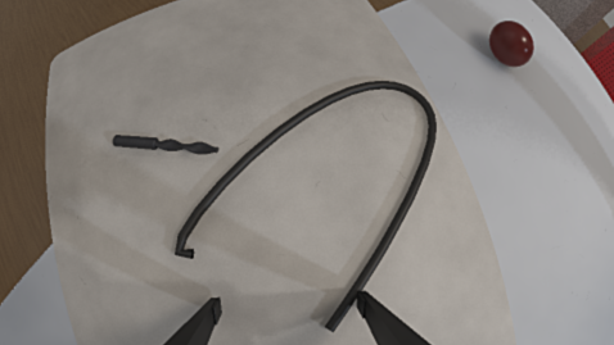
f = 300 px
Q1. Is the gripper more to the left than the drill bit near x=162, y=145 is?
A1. no

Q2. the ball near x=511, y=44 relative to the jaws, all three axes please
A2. right by 180mm / up by 181mm / forward by 34mm

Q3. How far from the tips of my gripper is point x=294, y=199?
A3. 57mm

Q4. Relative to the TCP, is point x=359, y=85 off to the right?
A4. yes

